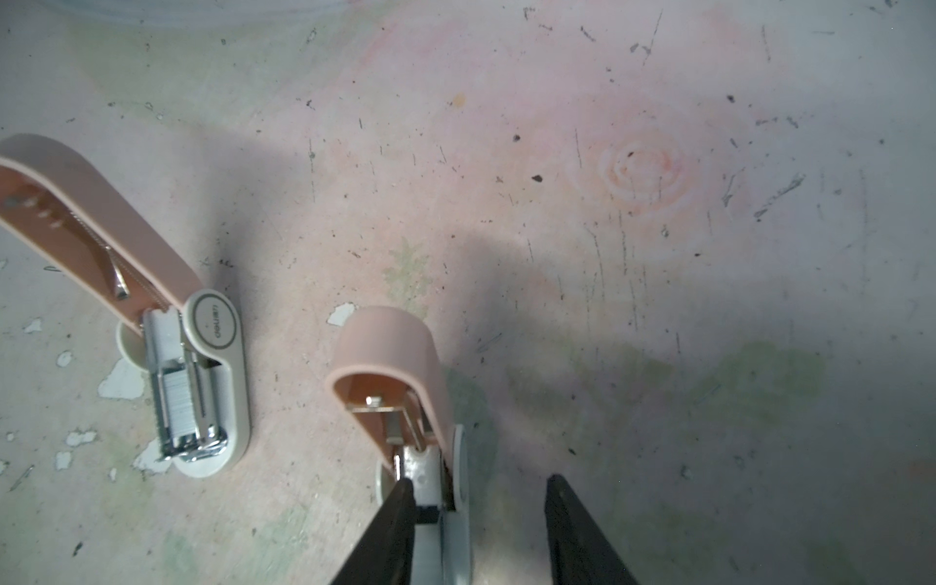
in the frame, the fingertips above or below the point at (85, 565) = Above
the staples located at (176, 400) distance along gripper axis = 3 cm
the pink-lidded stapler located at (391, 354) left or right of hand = Left
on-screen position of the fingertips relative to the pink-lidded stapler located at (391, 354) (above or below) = Below
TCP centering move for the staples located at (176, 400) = Left 11 cm, then up 0 cm
